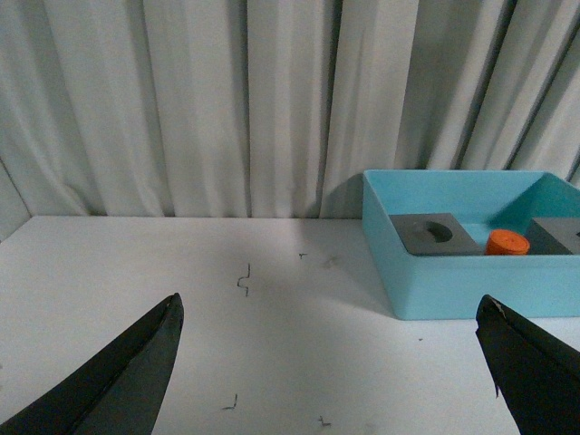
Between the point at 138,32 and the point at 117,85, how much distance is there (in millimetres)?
79

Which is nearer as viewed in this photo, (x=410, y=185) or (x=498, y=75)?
(x=498, y=75)

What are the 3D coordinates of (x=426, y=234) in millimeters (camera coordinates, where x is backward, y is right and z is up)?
(-471, 178, -15)

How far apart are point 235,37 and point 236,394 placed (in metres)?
0.43

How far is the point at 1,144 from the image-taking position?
564 mm

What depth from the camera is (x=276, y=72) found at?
0.49 meters

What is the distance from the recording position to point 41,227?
0.62 metres

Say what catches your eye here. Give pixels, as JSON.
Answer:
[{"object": "box", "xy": [471, 276]}]

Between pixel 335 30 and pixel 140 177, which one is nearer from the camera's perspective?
pixel 335 30

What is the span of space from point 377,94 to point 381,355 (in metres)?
0.35

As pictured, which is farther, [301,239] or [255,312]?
[301,239]

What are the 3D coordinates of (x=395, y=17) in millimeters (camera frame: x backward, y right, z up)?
(-449, 132, 257)

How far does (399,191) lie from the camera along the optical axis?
23.69 inches

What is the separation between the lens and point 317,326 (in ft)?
1.43

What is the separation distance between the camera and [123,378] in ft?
0.23

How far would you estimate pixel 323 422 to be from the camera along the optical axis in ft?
1.10

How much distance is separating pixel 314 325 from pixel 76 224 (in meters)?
0.46

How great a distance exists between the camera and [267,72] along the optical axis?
0.49 meters
